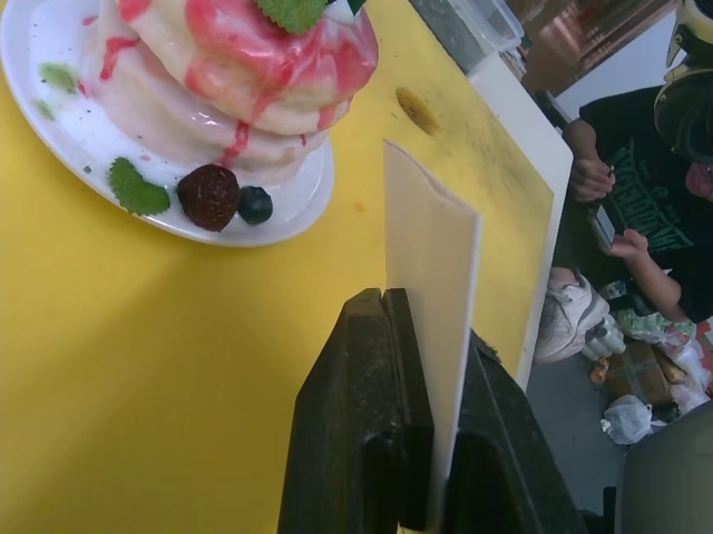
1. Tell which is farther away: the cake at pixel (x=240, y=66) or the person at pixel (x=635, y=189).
The person.
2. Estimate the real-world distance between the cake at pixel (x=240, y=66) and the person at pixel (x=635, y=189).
1.086 m.
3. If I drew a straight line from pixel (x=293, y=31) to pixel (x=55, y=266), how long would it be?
0.088 m.
